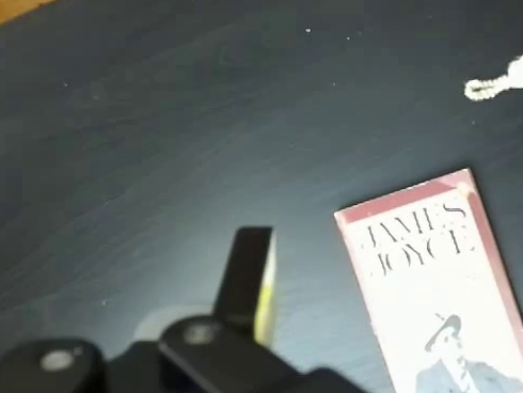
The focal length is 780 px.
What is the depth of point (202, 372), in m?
0.11
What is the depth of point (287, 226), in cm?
61.3
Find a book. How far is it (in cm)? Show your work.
Position in the image: (417, 233)
Opposite edges: (375, 333), (510, 286)
Apparent span = √((510 - 375)² + (333 - 286)²) = 143 px
Real span ≈ 10.8 cm
Depth = focal length · real span / apparent span = 780 · 10.8 / 143 = 58.9 cm
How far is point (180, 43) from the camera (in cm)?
62.7
